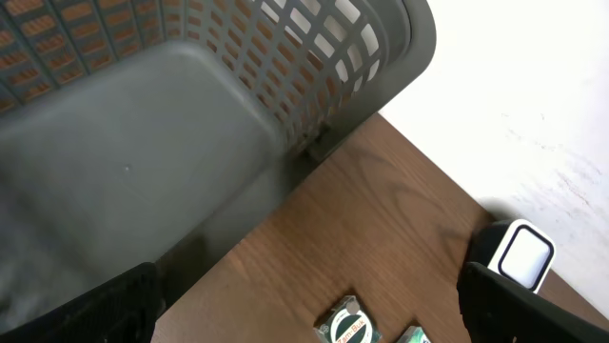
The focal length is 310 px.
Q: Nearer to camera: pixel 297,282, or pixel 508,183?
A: Pixel 297,282.
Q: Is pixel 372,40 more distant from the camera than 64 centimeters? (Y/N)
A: N.
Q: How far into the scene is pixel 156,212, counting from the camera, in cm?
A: 34.4 centimeters.
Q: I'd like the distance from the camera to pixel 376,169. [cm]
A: 51.0 centimeters.
